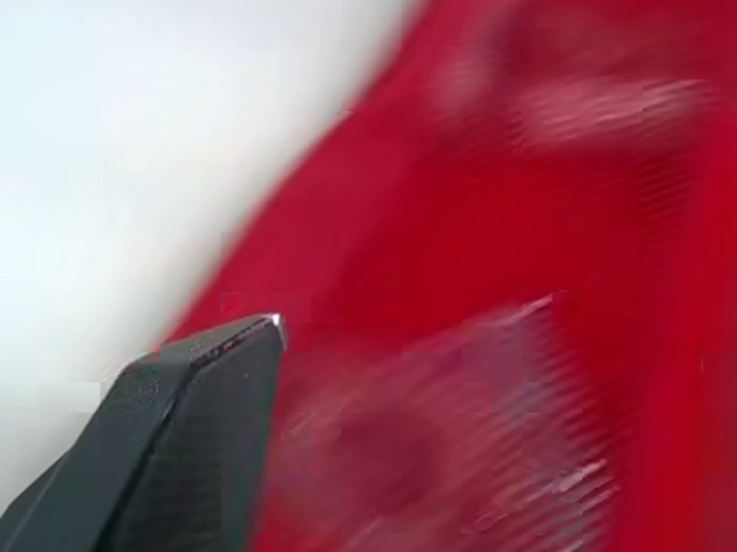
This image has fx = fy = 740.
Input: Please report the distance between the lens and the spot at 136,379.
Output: 77 mm.
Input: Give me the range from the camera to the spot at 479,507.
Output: 171 mm.
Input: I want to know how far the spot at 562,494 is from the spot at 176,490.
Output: 127 mm.
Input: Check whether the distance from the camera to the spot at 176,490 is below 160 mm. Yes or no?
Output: Yes.
